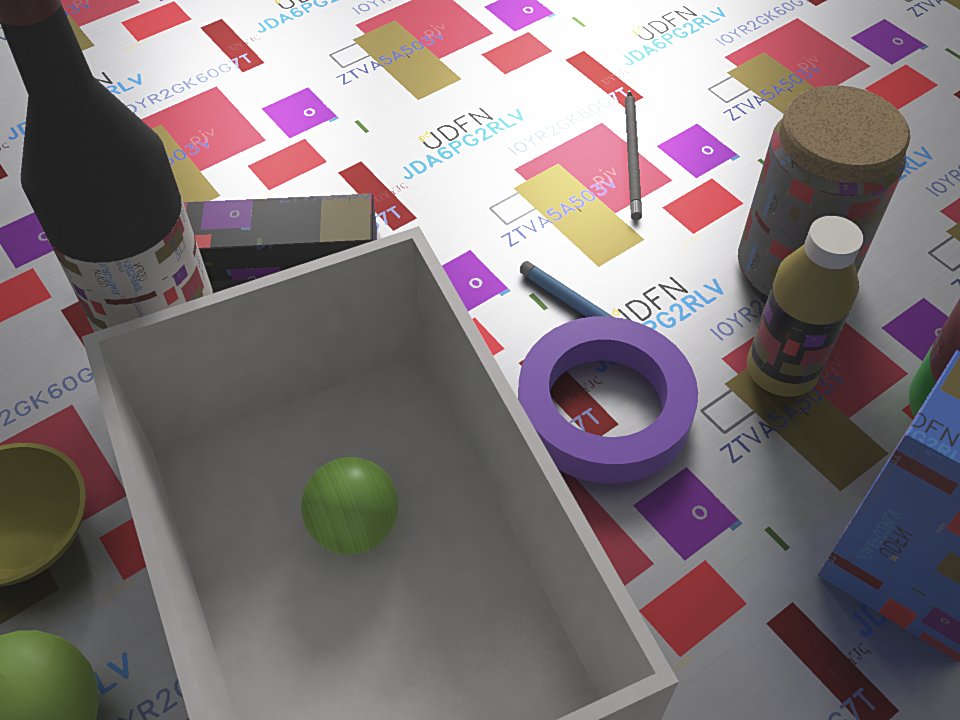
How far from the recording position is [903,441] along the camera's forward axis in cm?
48.5

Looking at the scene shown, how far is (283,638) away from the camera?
0.584 meters

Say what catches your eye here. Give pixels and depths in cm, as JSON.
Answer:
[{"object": "bottle", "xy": [806, 309], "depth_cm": 61.3}, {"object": "jar", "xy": [823, 174], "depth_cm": 63.0}]

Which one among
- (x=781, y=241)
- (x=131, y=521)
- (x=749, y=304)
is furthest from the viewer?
(x=749, y=304)

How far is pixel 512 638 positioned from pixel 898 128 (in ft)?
1.282

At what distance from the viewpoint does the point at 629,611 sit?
47.0 cm

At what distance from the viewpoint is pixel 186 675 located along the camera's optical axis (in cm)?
45.3

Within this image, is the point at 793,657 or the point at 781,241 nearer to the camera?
the point at 793,657

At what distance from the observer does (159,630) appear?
1.936 ft

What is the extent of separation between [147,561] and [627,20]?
0.660 metres

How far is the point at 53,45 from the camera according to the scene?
0.474 meters

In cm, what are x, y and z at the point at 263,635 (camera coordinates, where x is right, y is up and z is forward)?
(-12.3, -15.7, 58.5)

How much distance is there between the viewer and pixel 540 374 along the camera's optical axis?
66.5cm

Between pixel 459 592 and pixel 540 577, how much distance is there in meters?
0.048

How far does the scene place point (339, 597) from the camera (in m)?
0.598

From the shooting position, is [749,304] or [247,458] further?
[749,304]

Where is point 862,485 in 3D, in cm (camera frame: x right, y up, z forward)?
(24.0, -7.9, 64.4)

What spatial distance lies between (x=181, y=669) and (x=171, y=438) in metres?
0.226
